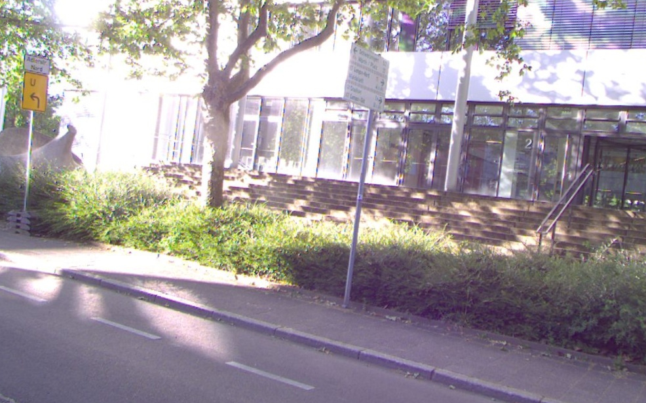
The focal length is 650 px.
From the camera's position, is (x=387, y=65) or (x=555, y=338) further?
(x=387, y=65)

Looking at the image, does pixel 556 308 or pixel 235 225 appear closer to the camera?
pixel 556 308

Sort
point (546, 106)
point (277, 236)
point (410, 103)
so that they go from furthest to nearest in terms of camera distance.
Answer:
point (410, 103)
point (546, 106)
point (277, 236)

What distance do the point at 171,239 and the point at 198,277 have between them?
1422 millimetres

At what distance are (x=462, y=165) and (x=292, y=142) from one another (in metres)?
15.9

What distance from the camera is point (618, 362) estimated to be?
7354 millimetres

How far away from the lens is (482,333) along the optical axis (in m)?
8.31

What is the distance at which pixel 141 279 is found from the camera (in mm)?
9826

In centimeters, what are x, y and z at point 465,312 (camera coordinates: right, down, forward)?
(193, 145, 867)

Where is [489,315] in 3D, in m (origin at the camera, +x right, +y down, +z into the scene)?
(2.18, 1.44, 8.36)

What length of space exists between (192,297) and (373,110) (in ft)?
11.6

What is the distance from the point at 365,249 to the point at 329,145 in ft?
54.2

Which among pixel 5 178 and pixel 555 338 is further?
pixel 5 178

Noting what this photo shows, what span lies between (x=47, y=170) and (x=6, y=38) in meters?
6.00

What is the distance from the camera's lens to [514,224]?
15686 mm

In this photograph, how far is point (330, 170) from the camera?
26386 mm

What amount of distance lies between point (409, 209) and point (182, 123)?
18.0 m

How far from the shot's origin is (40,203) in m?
13.7

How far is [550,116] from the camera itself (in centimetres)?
2531

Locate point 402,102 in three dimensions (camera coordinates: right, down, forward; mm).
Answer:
(2959, -3522, 23817)

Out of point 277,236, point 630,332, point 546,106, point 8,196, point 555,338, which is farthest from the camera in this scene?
point 546,106

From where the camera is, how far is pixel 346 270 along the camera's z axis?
9732 mm

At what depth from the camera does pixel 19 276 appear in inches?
369
